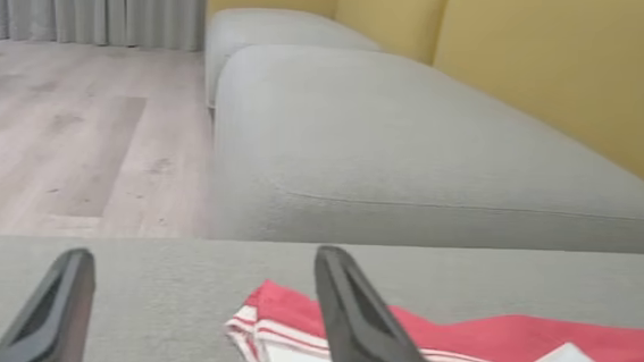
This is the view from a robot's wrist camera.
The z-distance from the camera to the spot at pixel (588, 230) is 705 mm.
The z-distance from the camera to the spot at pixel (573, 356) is 240 mm.
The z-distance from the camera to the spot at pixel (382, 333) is 86 mm.
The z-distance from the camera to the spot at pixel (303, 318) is 285 mm.
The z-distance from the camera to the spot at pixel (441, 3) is 1694 mm.
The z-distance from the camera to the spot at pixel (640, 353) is 307 mm.
